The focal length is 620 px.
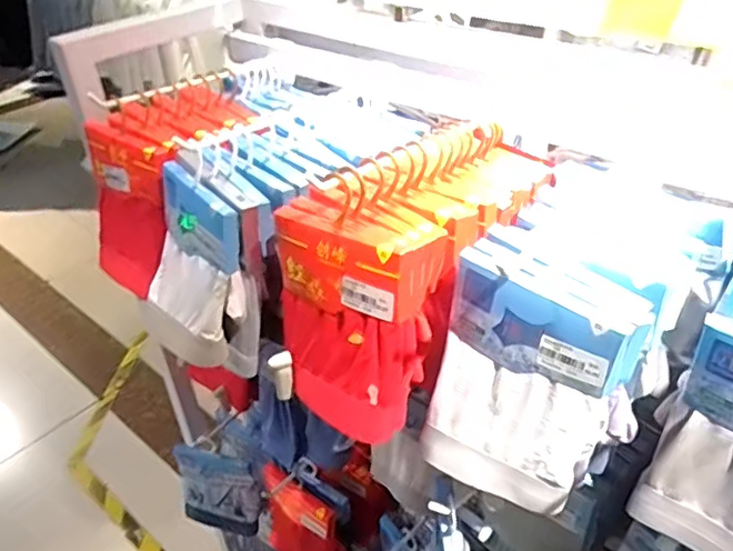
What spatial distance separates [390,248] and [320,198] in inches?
4.22

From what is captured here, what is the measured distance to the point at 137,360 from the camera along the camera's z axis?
8.822 ft

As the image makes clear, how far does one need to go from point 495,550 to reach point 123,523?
164.9 cm

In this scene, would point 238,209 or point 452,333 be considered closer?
point 452,333

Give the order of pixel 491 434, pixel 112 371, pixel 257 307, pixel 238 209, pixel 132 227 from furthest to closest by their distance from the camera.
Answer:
1. pixel 112 371
2. pixel 132 227
3. pixel 257 307
4. pixel 238 209
5. pixel 491 434

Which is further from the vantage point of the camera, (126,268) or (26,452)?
(26,452)

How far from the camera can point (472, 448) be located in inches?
19.25

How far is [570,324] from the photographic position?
0.40 metres

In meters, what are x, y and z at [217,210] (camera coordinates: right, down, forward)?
(-0.126, -0.055, 0.525)

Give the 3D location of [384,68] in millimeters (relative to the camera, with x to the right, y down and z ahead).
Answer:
(20, -228, 686)

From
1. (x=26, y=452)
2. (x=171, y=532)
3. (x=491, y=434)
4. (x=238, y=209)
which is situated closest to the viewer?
(x=491, y=434)

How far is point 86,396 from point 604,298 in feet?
8.46

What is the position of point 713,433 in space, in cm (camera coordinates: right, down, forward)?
(23.0, 10.5, 41.2)

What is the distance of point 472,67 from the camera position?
974 mm

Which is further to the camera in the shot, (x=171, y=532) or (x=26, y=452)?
(x=26, y=452)

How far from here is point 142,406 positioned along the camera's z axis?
2610mm

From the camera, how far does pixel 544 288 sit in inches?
16.02

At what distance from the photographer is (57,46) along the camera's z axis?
69.3cm

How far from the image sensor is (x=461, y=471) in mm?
501

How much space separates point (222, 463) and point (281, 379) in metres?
0.54

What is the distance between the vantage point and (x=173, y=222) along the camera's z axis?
61.3 cm

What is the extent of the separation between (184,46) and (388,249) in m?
1.64

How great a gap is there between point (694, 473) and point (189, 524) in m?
1.74
